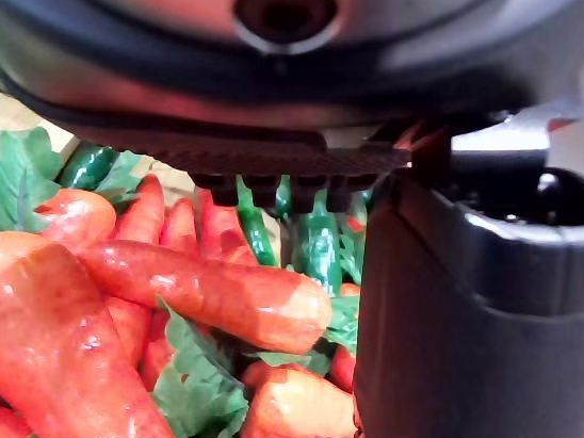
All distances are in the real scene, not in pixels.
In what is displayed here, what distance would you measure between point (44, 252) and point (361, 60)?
0.138m

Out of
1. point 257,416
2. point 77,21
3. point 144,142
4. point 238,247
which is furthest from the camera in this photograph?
point 238,247

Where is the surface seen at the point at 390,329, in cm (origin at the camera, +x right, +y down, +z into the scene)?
(1.9, 2.1, 6.0)

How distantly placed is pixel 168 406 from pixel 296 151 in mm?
125

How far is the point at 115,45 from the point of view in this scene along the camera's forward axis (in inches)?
1.61

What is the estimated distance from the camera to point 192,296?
0.153 meters

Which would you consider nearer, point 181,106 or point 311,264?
point 181,106

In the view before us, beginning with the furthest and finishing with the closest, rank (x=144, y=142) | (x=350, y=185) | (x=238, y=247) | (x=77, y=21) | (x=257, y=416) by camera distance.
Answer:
(x=238, y=247)
(x=257, y=416)
(x=350, y=185)
(x=144, y=142)
(x=77, y=21)

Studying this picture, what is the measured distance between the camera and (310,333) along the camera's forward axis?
158mm

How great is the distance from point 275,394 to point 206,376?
0.119ft

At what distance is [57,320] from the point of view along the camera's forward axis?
117mm

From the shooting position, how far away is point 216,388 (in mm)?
148

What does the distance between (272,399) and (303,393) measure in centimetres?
1.7

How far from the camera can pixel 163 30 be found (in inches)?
1.56

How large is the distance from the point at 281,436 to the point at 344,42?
170 millimetres

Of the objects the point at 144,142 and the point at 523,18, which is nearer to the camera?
the point at 523,18

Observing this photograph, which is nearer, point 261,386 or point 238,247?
point 261,386

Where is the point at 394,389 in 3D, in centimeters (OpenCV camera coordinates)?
(1.9, 3.2, 5.9)

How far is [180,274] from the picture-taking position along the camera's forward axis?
156 mm

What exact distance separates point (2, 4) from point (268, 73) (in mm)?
33

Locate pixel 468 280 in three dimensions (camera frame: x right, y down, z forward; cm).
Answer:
(2.4, 0.8, 4.3)

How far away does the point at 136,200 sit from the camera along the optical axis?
212 millimetres

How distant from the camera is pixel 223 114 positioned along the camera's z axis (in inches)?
1.99
